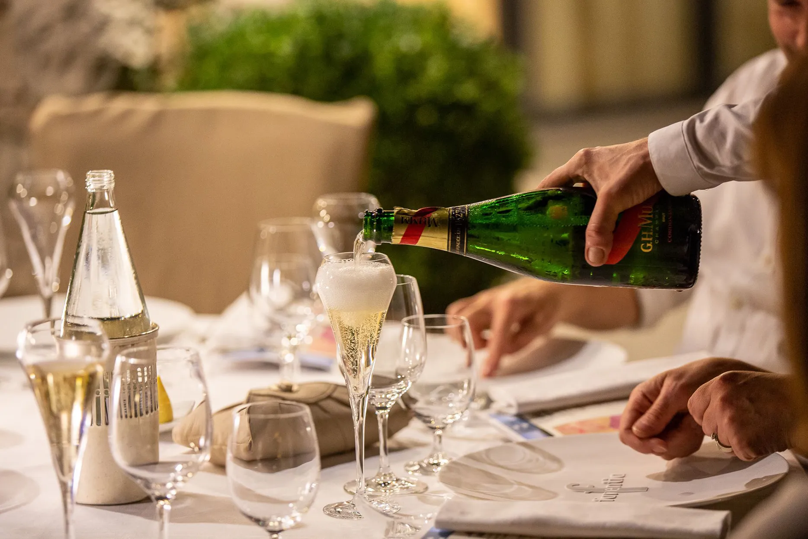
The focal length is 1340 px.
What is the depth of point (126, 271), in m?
1.13
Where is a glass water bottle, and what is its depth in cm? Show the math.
Position in the image: (123, 330)
Edge pixels: (102, 171), (123, 502)
Span in pixels = sqrt((123 - 102)**2 + (502 - 171)**2) = 332 px
Actual span ~ 27.9 cm
Depth = focal length * actual span / span in pixels = 1340 * 27.9 / 332 = 112.6 cm
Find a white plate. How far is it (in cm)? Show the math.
Position in the image: (606, 473)
Edge pixels: (441, 471), (780, 476)
Span in pixels = sqrt((780 - 441)**2 + (476 - 471)**2) = 339 px
Actual span ~ 29.0 cm
Depth = focal length * actual span / span in pixels = 1340 * 29.0 / 339 = 114.6 cm
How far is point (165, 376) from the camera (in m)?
1.03
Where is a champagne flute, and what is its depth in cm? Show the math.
Position in the image: (355, 335)
Edge pixels: (353, 517), (360, 255)
Span in pixels = sqrt((360 - 353)**2 + (517 - 255)**2) = 262 px
Actual span ~ 21.8 cm
Depth = focal length * actual span / span in pixels = 1340 * 21.8 / 262 = 111.5 cm
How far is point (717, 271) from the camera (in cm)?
178.4
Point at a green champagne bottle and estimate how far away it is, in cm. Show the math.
Position in the image: (556, 238)
Edge pixels: (364, 223), (699, 247)
Span in pixels = sqrt((699 - 364)**2 + (247 - 223)**2) = 336 px
Actual span ~ 30.4 cm
Depth = focal length * actual span / span in pixels = 1340 * 30.4 / 336 = 121.2 cm
